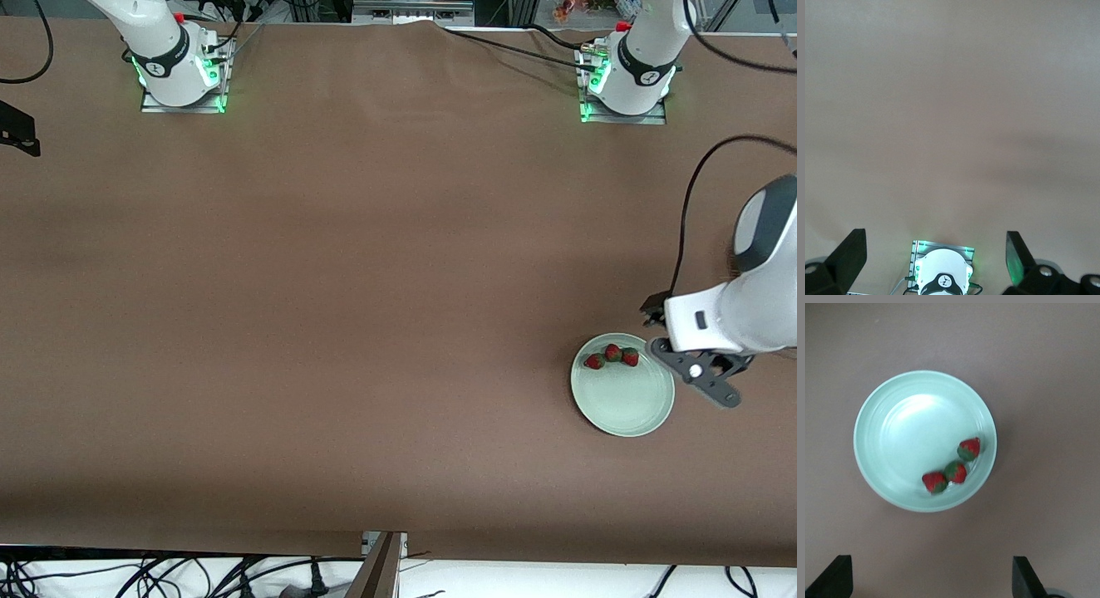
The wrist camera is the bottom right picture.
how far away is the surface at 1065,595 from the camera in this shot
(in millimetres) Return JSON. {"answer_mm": 455}
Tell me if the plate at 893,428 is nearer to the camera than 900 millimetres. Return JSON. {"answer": true}
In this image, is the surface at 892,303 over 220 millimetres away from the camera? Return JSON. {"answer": true}
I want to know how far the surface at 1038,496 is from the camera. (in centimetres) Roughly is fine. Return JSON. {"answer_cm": 42}
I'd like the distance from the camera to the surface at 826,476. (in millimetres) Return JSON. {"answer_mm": 405}
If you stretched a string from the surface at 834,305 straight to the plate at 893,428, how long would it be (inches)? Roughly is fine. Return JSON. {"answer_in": 7}
